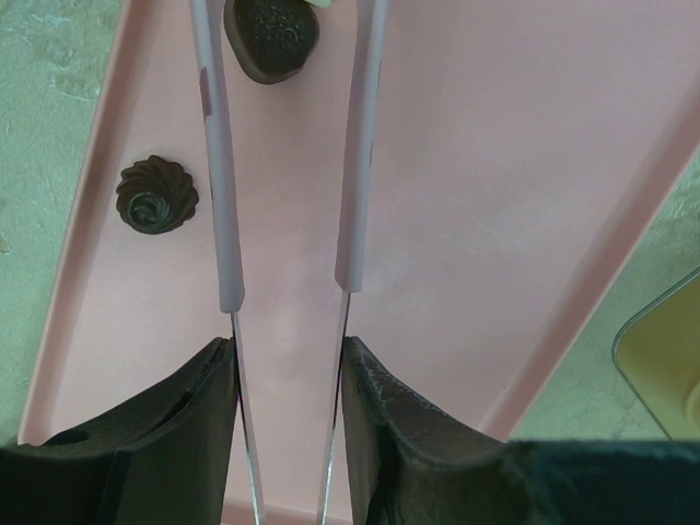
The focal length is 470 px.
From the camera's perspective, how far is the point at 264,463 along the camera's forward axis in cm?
23.5

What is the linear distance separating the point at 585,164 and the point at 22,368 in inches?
10.18

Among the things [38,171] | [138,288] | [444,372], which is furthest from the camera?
[444,372]

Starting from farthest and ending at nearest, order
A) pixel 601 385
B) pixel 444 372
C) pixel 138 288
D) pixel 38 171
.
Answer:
pixel 601 385 > pixel 444 372 > pixel 138 288 > pixel 38 171

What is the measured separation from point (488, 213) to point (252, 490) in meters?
0.181

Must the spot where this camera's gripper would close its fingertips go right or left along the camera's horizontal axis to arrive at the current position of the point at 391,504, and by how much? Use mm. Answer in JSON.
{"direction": "right", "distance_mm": 24}

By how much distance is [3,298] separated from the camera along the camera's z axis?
0.181 m

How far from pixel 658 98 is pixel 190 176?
0.632ft

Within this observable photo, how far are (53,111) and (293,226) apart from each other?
9.7 cm

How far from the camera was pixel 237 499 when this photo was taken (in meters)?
0.240

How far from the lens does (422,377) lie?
234 millimetres

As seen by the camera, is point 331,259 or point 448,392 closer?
point 331,259

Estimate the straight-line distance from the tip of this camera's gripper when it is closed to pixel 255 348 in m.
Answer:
0.068

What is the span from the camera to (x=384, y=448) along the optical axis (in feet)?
0.225

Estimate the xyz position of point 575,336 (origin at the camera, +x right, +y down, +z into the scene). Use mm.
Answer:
(104, 34, 224)

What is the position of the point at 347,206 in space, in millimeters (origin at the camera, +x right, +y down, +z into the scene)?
(-1, -23, 193)

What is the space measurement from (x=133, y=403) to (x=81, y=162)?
4.71 inches

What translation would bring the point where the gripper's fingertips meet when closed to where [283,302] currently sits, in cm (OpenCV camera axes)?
(-1.0, -0.9, 5.7)

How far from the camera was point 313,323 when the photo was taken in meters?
0.210

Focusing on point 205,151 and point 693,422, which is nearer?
point 205,151

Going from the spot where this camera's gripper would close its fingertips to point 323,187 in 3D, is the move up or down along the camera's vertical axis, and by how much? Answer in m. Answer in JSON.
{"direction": "up", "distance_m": 0.056}

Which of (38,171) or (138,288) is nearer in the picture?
(38,171)

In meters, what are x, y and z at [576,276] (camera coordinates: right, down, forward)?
(0.106, 0.006, 0.227)

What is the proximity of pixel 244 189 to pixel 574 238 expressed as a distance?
0.488 feet

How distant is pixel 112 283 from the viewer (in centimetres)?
18.5

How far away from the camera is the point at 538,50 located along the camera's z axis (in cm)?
18.5

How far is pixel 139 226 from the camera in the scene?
0.163m
